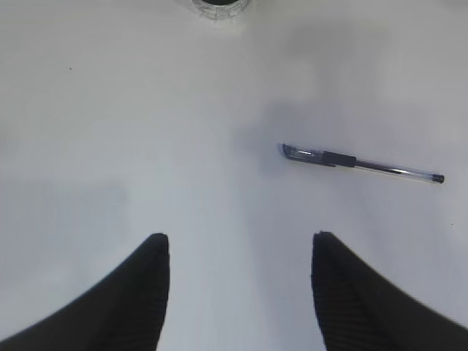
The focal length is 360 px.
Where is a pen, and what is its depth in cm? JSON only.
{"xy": [362, 161], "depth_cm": 33.4}
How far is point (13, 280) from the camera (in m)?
0.301
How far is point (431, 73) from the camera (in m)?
0.359
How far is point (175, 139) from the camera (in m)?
0.333
